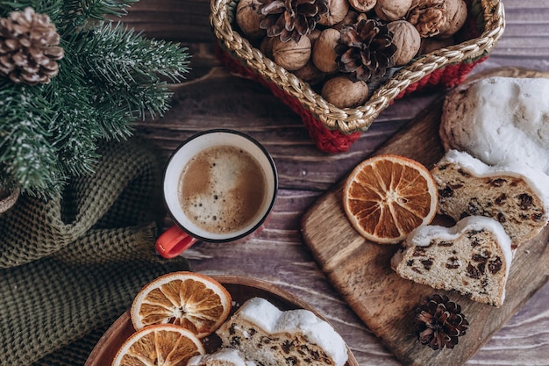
the dried orange slice at pixel column 182, row 303 depth estimate	60 cm
camera range to the large pine cone at pixel column 365, row 50	56 cm
est. distance the large pine cone at pixel column 365, row 50 to the dried orange slice at pixel column 182, row 303	22 cm
